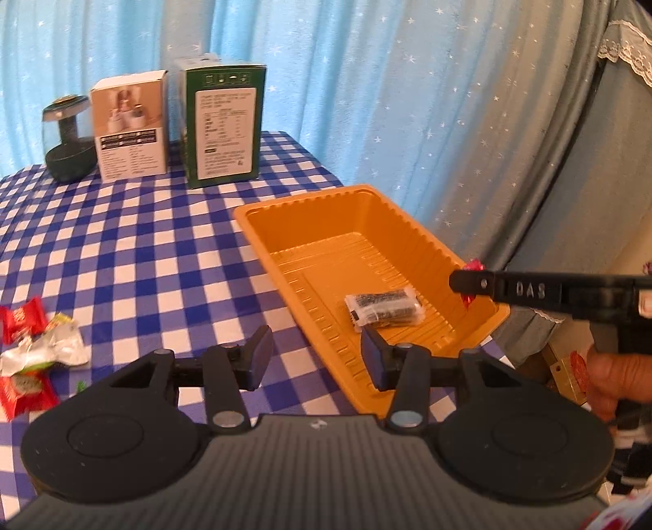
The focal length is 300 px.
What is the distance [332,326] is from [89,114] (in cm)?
58.5

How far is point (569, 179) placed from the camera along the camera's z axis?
2.498 feet

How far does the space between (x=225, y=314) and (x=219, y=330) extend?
21 mm

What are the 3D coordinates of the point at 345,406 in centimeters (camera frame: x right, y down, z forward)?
(2.5, 13.3, 25.1)

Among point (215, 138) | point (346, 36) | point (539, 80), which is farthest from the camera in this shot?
point (539, 80)

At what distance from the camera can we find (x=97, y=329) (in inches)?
9.95

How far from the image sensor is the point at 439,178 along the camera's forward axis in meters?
1.00

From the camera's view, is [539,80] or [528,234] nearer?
[539,80]

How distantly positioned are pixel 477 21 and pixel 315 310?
2.964 ft

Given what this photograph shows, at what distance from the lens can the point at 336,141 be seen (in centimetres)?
82.4

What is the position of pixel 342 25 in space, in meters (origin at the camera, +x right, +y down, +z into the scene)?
(0.064, -0.600, 0.615)

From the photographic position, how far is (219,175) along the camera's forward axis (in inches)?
18.65

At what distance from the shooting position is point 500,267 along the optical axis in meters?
1.12

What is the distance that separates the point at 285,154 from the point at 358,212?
26.7 cm

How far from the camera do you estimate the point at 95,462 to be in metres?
0.04

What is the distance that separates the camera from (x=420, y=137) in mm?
817

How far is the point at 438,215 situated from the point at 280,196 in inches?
33.42

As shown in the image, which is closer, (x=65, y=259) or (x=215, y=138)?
(x=65, y=259)

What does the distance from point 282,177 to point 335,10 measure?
50.1 centimetres

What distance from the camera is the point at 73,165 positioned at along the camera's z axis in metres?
0.41

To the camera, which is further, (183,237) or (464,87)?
(464,87)

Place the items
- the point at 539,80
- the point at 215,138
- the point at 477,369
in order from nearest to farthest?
the point at 477,369
the point at 215,138
the point at 539,80

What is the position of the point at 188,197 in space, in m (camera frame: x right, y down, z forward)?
(-0.203, -0.095, 0.439)
